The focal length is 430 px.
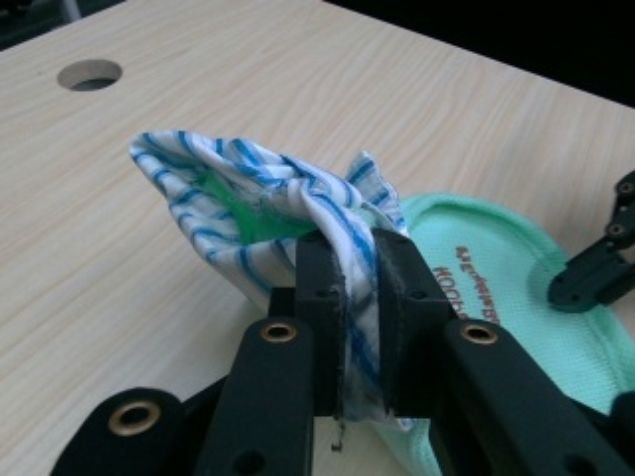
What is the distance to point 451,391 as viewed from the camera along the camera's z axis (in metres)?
0.070

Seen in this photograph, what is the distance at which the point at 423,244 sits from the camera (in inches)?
10.17

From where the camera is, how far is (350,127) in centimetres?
32.8

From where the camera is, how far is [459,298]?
0.238m

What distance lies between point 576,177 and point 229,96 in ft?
0.882

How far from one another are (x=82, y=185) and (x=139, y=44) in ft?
0.591

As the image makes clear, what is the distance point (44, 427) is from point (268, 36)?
360 mm

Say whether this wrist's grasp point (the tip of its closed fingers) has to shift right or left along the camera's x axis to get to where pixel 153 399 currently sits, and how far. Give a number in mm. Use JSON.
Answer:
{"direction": "left", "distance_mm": 31}

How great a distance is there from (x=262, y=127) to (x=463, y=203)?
6.01 inches

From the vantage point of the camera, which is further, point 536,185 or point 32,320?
point 536,185

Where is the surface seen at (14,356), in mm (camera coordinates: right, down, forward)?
(-140, 55, 197)

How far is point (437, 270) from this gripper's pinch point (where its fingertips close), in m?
0.148

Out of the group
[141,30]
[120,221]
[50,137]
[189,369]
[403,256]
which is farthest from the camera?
[141,30]

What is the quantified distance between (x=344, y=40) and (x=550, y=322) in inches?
12.30

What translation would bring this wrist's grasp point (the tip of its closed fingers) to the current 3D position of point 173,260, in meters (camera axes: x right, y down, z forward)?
(-0.088, 0.005, 0.124)

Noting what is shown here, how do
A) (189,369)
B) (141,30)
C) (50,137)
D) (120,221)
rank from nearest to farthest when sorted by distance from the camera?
(189,369), (120,221), (50,137), (141,30)

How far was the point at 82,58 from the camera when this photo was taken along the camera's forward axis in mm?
359

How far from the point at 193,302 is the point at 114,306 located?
39mm

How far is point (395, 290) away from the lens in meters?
0.082

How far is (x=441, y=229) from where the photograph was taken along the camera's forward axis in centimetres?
26.6

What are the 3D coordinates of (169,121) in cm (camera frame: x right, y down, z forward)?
(-10.8, -8.5, 31.4)

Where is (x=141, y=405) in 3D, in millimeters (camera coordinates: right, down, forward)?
(-24, 23, 58)

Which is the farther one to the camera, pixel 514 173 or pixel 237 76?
pixel 237 76

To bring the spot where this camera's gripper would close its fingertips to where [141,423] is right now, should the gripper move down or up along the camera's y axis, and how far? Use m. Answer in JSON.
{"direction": "down", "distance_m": 0.017}

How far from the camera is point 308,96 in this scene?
1.147ft

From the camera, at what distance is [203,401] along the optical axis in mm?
65

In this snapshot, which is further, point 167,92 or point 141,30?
point 141,30
